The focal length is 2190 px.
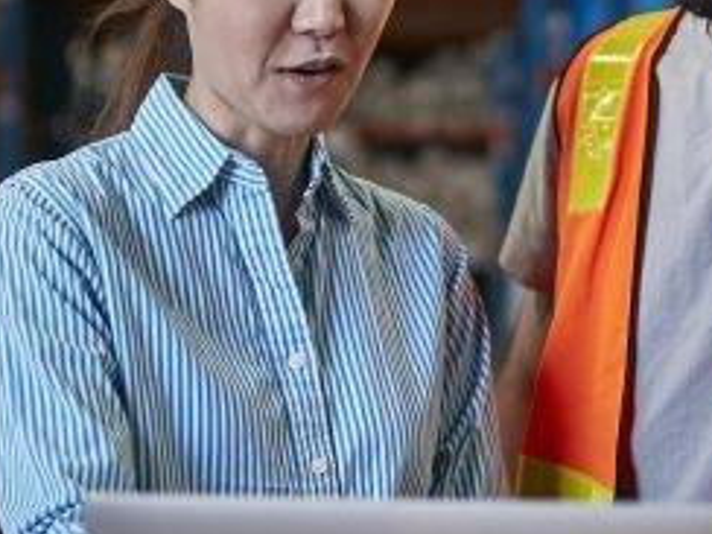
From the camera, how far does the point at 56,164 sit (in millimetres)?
1855

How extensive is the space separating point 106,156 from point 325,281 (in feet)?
0.73

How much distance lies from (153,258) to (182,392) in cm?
13

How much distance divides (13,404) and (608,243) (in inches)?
30.5

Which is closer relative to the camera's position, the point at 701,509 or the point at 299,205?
the point at 701,509

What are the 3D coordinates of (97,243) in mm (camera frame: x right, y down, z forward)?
(-205, -19, 1753)

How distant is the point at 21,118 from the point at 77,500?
23.2 feet

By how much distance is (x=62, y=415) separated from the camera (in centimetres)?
166

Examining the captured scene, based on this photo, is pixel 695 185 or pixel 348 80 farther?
pixel 695 185

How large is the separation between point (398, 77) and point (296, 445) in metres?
7.38

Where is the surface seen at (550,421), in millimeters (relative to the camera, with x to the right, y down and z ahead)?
(204, 162, 2302)

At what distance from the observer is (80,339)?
171 centimetres

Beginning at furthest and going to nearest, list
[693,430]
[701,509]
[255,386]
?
[693,430] → [255,386] → [701,509]

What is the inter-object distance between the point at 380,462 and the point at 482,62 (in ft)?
23.1

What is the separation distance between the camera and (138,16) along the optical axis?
2270mm

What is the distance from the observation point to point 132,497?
1139mm

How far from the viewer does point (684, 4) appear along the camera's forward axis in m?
2.19

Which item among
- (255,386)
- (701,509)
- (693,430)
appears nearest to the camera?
(701,509)

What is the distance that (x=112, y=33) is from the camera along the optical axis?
227 cm

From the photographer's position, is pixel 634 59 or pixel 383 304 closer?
pixel 383 304

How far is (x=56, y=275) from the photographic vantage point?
5.67 feet

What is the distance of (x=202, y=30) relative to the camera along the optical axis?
74.6 inches

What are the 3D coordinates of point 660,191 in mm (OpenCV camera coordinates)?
(316, -79, 2265)
